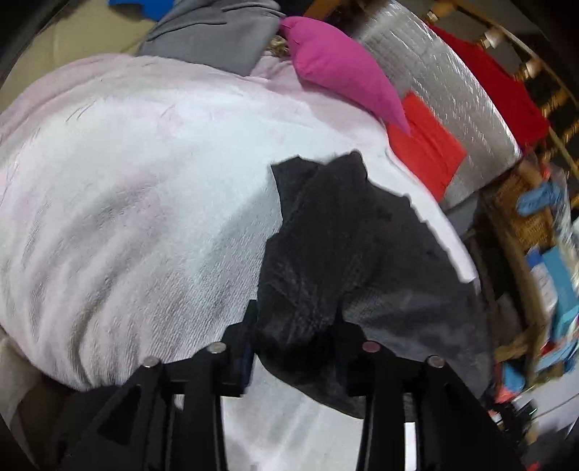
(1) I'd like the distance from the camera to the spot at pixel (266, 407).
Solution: 5 inches
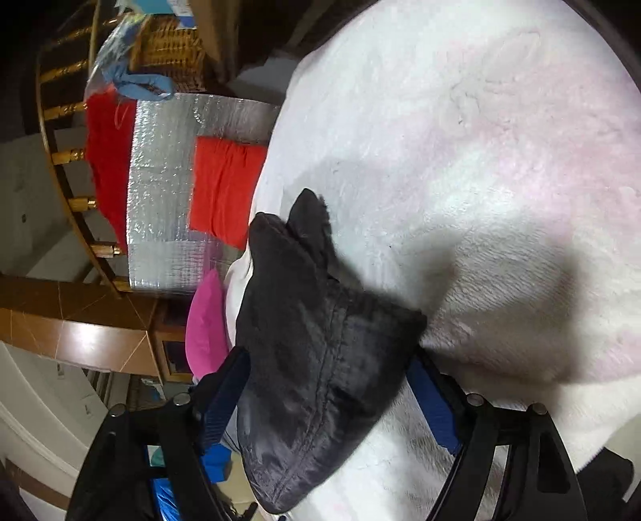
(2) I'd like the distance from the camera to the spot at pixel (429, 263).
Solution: 5 inches
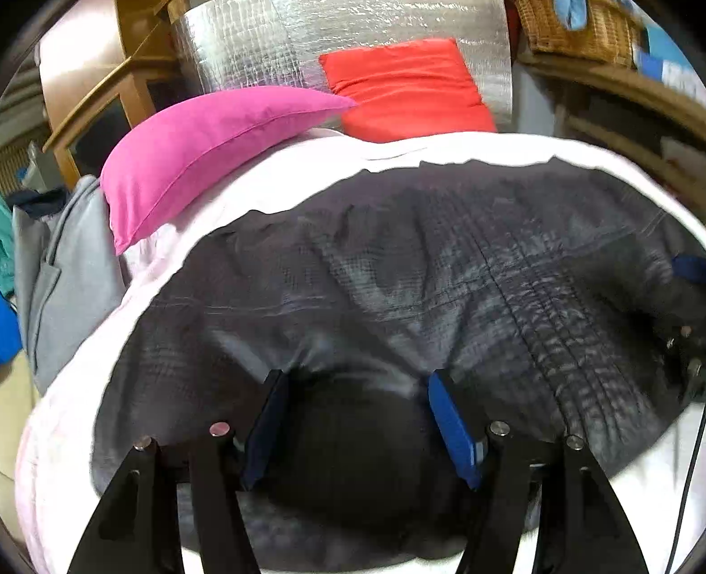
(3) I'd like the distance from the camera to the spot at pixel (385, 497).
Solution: 3 inches
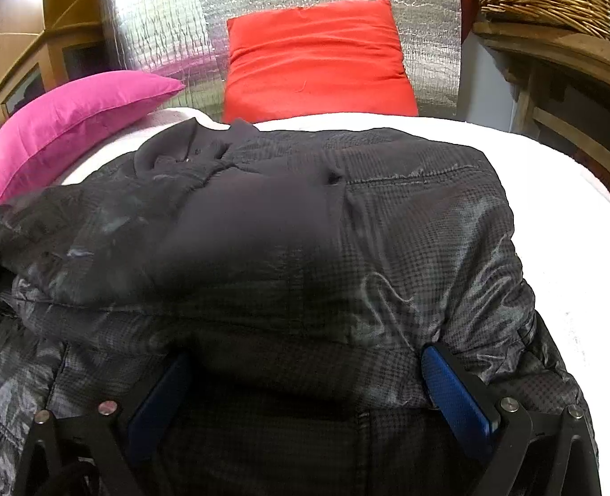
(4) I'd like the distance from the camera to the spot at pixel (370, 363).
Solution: 4 inches
